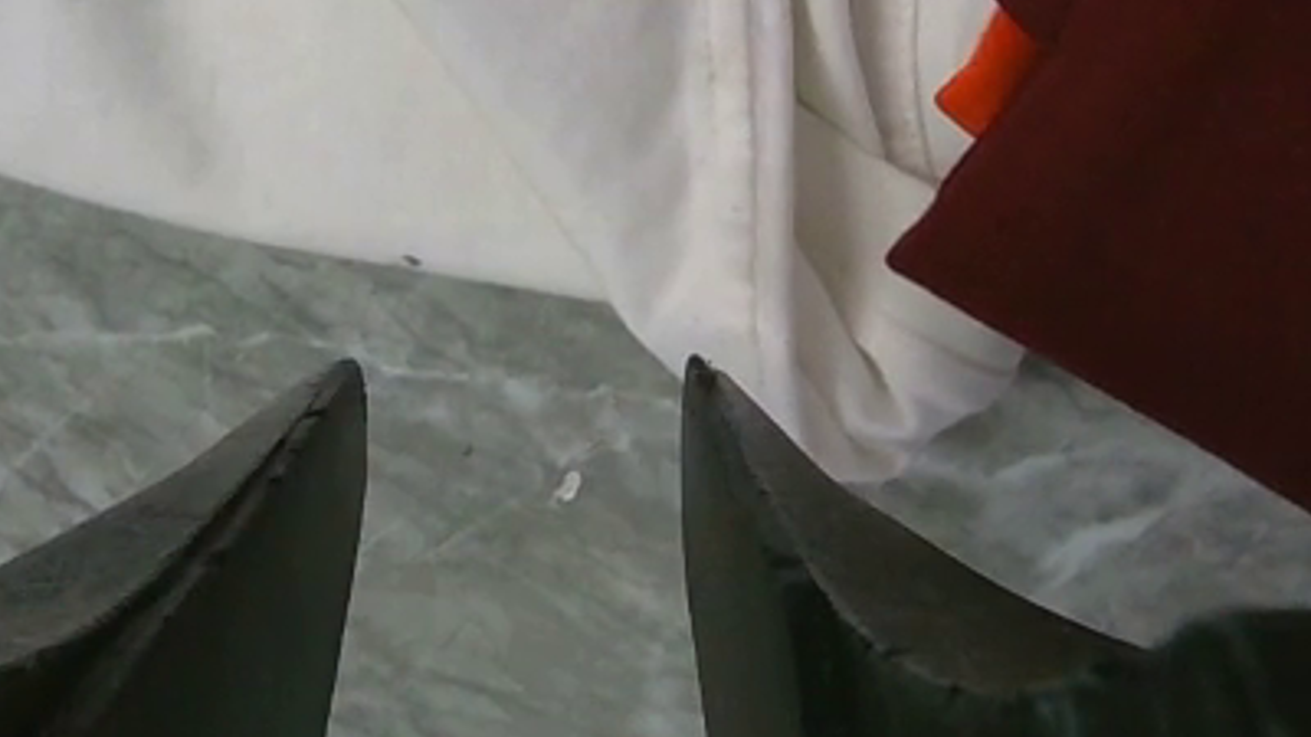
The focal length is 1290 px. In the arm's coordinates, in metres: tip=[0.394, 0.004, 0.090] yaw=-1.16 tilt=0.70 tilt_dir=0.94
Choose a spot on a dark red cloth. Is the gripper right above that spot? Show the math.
Dark red cloth: pixel (1276, 201)
Spot straight below the gripper: (668, 266)
Offset right in the picture ~ 0.078 m
Offset up in the picture ~ 0.024 m
Picture right, in the arm's axes = (cos(yaw), sin(yaw)) = (cos(-1.16), sin(-1.16)) = (0.399, -0.917)
Picture up, in the arm's axes = (-sin(yaw), cos(yaw)) = (0.917, 0.399)
Move = offset right * picture right + offset up * picture up = 0.078 * (0.399, -0.917) + 0.024 * (0.917, 0.399) = (0.053, -0.062) m
Goal = tip + move = (0.394, 0.004) + (0.053, -0.062) = (0.447, -0.058) m
Length of the move = sqrt(0.053**2 + (-0.062)**2) = 0.082 m
Lined up (within 0.02 m)? 0.082 >= 0.02, so no
